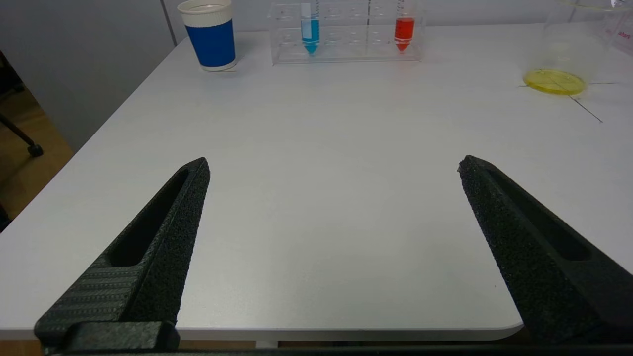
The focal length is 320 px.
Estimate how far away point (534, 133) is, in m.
0.357
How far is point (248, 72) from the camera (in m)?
0.504
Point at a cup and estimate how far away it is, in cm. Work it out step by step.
Location: (209, 32)
Endpoints: (188, 36), (233, 33)
Size in the image = sqrt((233 - 188)^2 + (36 - 33)^2) = 45 px
Real size ≈ 6.7 cm
Distance from the camera = focal length * real size / size in the image = 320 * 6.7 / 45 = 47.6 cm
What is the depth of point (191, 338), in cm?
21.9
